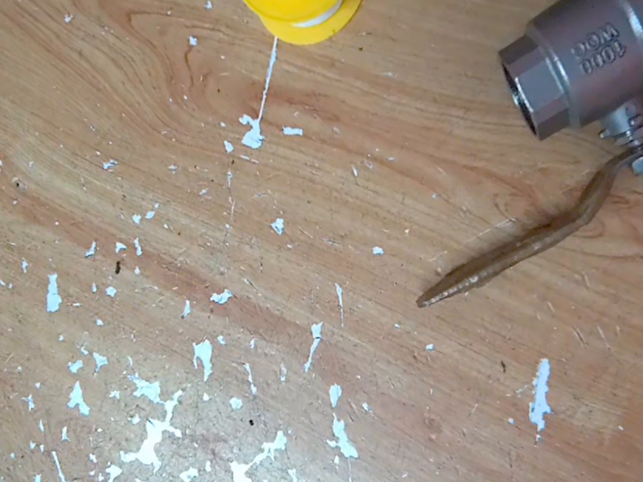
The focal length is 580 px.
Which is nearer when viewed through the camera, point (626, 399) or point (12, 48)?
point (626, 399)

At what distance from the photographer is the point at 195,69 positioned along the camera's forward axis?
0.301 metres

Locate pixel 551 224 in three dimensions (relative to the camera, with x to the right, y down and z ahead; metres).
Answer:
(0.095, -0.006, 0.238)

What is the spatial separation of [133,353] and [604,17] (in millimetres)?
254

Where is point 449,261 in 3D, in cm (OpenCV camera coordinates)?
(5.7, 0.9, 25.9)

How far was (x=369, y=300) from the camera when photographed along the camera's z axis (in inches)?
10.54

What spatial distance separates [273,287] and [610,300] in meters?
0.150

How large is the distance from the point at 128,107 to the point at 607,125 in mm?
231

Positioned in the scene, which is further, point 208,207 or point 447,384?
point 208,207

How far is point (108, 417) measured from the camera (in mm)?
304

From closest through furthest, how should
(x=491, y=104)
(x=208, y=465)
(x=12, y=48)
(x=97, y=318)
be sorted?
(x=491, y=104)
(x=208, y=465)
(x=97, y=318)
(x=12, y=48)

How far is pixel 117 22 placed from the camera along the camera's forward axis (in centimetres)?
31.6

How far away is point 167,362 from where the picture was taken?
29.6 cm

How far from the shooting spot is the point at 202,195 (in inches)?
11.64

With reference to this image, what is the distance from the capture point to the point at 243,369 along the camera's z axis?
0.283 metres

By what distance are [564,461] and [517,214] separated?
10.0 centimetres

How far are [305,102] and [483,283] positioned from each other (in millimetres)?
117

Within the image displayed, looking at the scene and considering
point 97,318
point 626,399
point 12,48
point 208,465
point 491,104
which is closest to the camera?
point 626,399

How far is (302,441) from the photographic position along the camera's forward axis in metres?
0.272

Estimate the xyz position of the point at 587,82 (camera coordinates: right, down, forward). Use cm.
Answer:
(9.5, -5.2, 21.0)

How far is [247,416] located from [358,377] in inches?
2.37

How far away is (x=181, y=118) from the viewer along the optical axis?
11.87 inches

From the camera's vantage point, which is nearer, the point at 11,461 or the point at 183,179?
the point at 183,179
